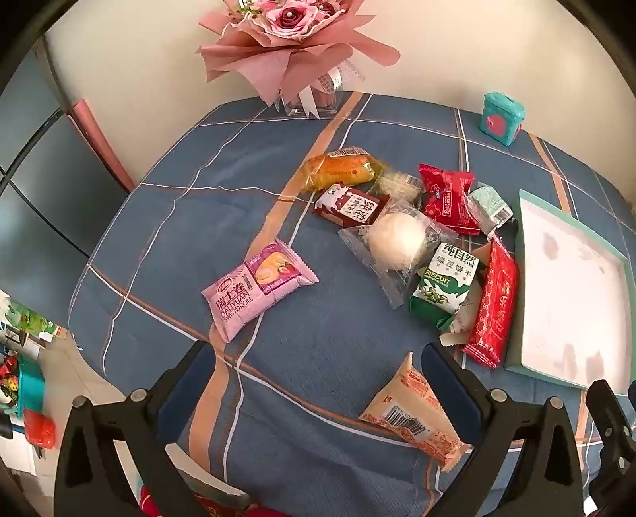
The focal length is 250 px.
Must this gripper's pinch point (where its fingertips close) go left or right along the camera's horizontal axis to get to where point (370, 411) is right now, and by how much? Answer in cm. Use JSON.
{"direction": "right", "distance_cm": 4.2}

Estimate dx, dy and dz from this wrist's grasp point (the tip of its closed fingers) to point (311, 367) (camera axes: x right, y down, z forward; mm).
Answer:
(-5, 49, 76)

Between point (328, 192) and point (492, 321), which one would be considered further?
point (328, 192)

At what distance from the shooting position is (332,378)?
19.9 centimetres

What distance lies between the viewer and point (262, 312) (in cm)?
23.8

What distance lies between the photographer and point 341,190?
0.269 metres

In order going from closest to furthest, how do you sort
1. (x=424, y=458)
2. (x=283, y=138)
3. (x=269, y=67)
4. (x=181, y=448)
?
(x=424, y=458) < (x=181, y=448) < (x=269, y=67) < (x=283, y=138)

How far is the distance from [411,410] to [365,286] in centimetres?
12.6

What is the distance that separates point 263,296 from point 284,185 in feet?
0.578

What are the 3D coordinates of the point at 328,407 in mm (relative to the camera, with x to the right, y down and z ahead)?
(10, 115, 187)

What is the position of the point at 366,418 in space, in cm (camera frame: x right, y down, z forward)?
(4.0, 11.8, 17.0)

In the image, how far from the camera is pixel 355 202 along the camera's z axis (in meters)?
0.258

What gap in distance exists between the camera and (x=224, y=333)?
0.714 ft

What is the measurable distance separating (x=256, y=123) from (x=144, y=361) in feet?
1.583

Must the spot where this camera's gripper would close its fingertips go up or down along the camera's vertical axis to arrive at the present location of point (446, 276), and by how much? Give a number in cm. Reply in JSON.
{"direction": "up", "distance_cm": 3.2}

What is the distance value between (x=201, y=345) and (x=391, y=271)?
16.7cm

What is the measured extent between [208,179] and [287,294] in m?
0.273

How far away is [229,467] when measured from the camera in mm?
166

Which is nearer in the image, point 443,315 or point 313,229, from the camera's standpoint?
point 443,315

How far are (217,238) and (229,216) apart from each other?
37mm

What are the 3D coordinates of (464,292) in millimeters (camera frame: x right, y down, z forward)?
(119, 15, 171)

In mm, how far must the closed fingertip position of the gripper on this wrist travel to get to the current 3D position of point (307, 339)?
93

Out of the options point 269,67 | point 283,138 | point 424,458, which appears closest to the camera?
point 424,458

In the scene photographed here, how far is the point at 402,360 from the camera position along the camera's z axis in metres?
0.197

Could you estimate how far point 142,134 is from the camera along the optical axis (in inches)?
29.39

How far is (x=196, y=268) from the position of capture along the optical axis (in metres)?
0.278

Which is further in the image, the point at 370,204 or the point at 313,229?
the point at 313,229
